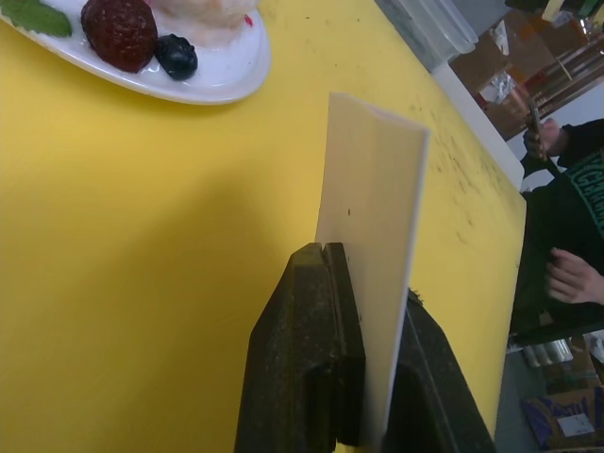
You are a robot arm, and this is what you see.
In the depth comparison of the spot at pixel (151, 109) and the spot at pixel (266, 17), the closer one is the spot at pixel (151, 109).
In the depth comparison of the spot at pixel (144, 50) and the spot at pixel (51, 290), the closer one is the spot at pixel (51, 290).
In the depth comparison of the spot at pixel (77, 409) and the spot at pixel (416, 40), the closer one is the spot at pixel (77, 409).
